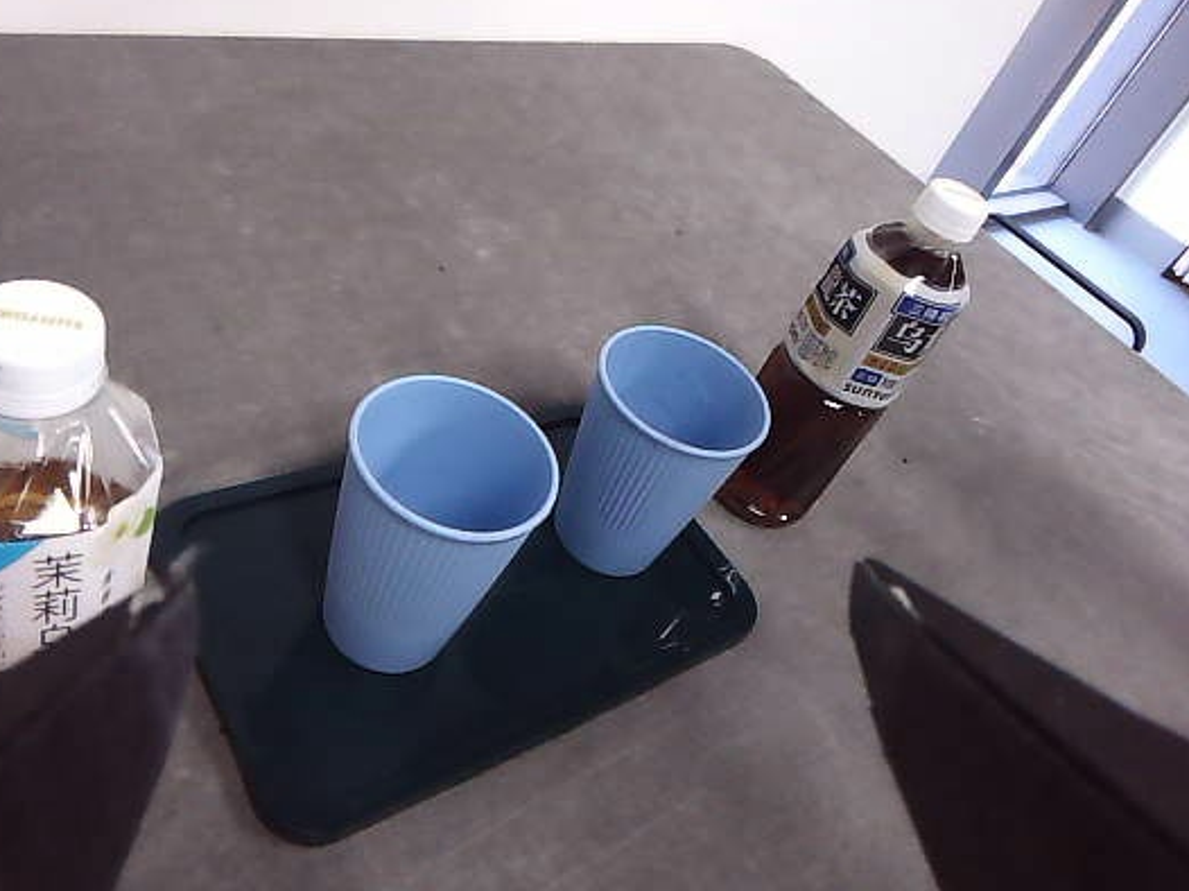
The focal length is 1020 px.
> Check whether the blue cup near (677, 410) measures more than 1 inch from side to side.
yes
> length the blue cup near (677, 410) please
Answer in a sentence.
The true length of the blue cup near (677, 410), not its pixel size, is 4.8 inches.
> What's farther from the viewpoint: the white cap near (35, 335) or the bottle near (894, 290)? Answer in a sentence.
As for the white cap near (35, 335) and the bottle near (894, 290), the farther away is the bottle.
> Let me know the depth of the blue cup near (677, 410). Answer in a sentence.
The blue cup near (677, 410) lies at roughly 20.1 inches from the camera.
